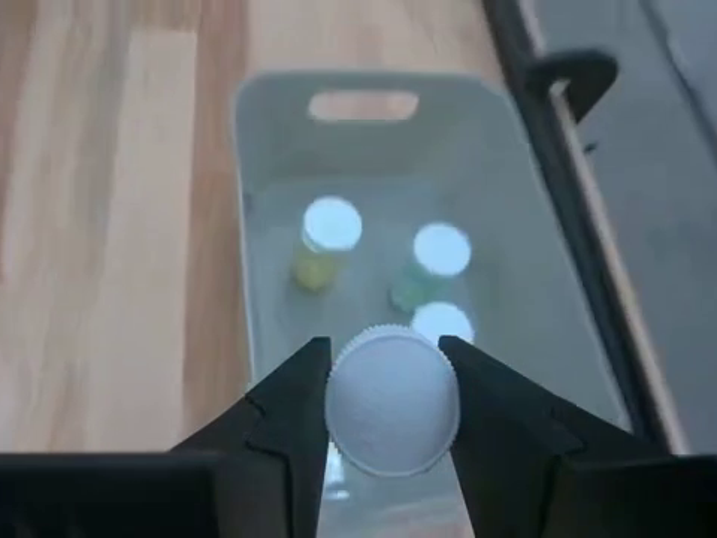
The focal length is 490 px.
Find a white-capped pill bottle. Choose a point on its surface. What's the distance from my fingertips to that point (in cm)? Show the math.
Where the fingertips would meet: pixel (385, 353), depth ≈ 10.9 cm
White-capped pill bottle: pixel (393, 402), depth ≈ 8.6 cm
Ahead = object depth − fingertip depth = 8.6 − 10.9 = -2.3 cm
Right of the fingertips ≈ -0.1 cm
Down from the fingertips ≈ 0.5 cm
Total distance = √(ahead² + right² + down²) = √((-2.3)² + (-0.1)² + 0.5²) = 2.4 cm
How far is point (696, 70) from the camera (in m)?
1.779
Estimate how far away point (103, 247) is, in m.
0.264
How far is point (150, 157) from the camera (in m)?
0.292
